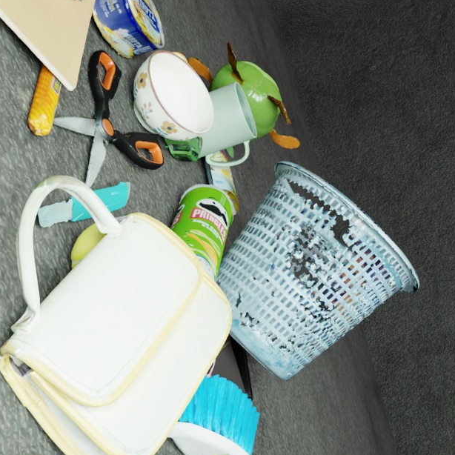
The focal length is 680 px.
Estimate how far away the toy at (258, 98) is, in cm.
109.5
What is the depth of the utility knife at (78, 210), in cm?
61.4
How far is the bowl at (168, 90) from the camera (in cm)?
84.4
